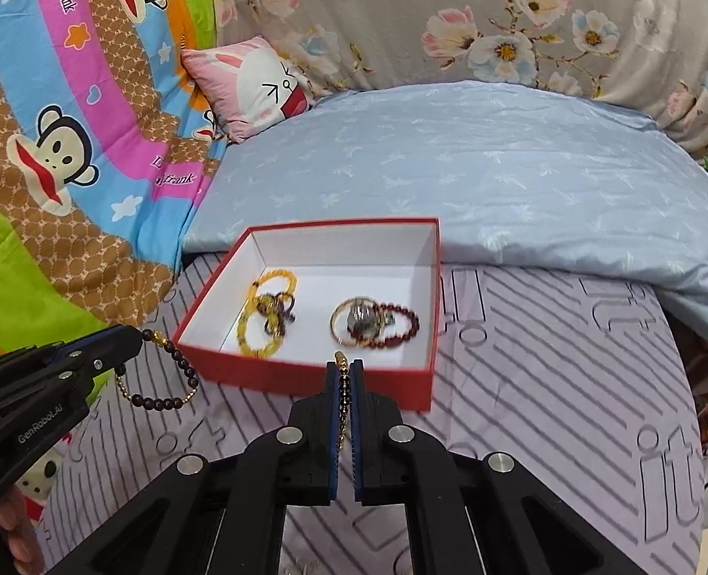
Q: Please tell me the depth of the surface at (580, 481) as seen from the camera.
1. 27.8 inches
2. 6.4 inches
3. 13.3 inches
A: 2
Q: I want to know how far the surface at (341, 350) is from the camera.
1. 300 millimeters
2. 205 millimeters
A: 1
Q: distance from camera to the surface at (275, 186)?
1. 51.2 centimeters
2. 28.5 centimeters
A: 1
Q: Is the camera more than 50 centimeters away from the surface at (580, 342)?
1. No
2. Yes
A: 1
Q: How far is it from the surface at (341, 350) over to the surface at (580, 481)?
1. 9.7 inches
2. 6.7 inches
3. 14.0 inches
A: 1
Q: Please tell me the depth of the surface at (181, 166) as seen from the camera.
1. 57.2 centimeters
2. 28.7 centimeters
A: 1
